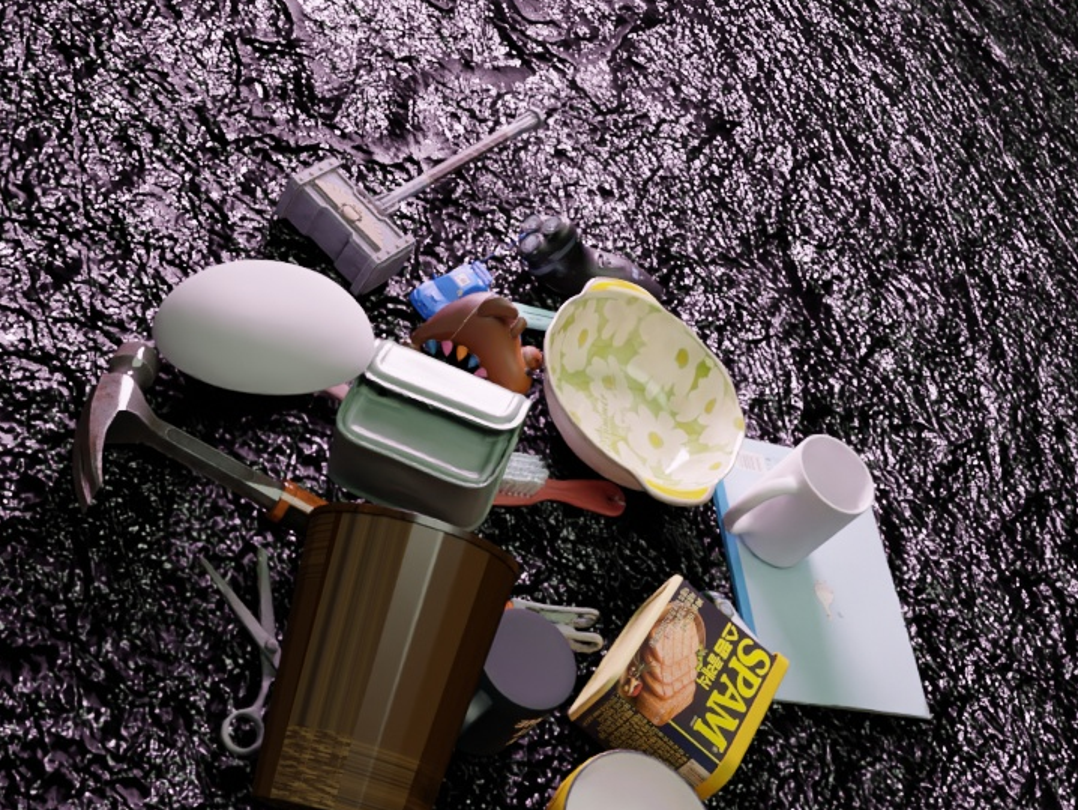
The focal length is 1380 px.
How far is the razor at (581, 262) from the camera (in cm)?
118.7
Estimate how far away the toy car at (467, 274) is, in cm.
110.4
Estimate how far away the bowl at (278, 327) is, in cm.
93.2
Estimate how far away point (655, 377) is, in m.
1.090
